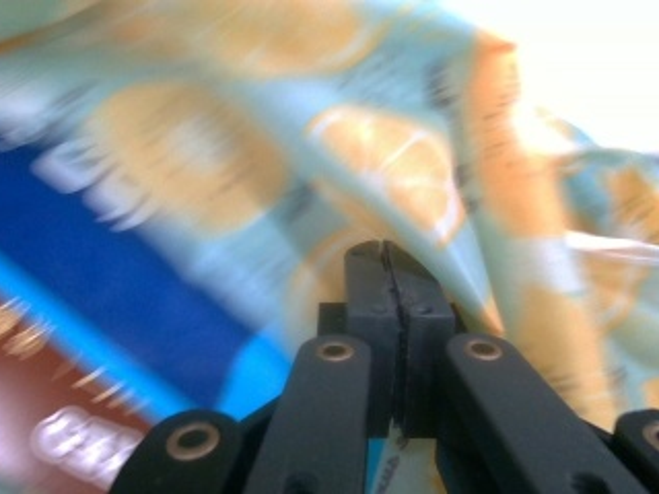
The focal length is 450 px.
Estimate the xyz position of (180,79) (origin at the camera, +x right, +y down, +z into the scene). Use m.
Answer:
(-0.043, -0.049, 0.131)

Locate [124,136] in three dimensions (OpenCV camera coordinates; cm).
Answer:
(-5.5, -3.0, 12.1)

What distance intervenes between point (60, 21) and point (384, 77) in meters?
0.097

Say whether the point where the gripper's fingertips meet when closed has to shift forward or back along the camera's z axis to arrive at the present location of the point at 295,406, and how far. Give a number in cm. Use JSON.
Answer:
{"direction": "back", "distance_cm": 5.5}

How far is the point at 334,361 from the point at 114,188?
0.080 metres

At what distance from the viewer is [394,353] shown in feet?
0.253

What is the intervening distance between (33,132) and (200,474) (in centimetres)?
10.3

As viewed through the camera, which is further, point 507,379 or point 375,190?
point 375,190

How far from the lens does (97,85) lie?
0.412 feet

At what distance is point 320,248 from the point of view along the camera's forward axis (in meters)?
0.119

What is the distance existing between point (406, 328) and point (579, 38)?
0.804ft

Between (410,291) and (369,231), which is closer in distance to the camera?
(410,291)

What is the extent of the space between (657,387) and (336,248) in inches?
4.52

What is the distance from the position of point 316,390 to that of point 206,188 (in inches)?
3.01

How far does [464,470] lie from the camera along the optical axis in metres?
0.065

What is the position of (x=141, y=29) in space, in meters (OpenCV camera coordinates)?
(-0.055, -0.064, 0.132)

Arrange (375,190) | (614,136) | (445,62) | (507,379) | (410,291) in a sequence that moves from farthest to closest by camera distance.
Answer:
1. (614,136)
2. (445,62)
3. (375,190)
4. (410,291)
5. (507,379)

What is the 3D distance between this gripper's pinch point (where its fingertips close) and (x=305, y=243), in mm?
20

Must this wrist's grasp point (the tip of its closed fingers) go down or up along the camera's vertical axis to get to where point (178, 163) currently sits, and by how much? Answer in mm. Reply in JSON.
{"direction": "up", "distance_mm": 29}

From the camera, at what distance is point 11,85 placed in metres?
0.121

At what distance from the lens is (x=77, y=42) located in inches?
5.12

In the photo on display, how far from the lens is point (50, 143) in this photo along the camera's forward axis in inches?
4.49

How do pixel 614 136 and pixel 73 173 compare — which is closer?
pixel 73 173

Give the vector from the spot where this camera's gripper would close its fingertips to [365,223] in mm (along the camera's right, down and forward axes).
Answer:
(-2, -12, 1)

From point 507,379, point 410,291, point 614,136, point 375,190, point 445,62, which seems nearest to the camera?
point 507,379

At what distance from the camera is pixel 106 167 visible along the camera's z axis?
11.6 cm

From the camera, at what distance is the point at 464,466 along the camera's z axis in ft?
0.214
